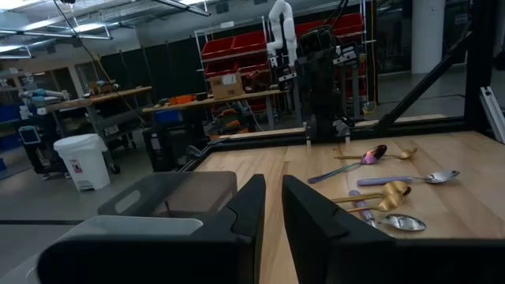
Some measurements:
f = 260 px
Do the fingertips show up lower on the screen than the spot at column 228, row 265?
no

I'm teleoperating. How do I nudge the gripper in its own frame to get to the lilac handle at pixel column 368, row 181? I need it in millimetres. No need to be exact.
208 to the right / 178 down / 337 forward

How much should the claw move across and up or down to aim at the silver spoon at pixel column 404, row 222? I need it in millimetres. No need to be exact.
202 to the right / 170 down

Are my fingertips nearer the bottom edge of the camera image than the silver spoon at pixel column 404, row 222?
no

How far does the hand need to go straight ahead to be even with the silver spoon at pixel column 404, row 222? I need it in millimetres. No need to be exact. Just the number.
204

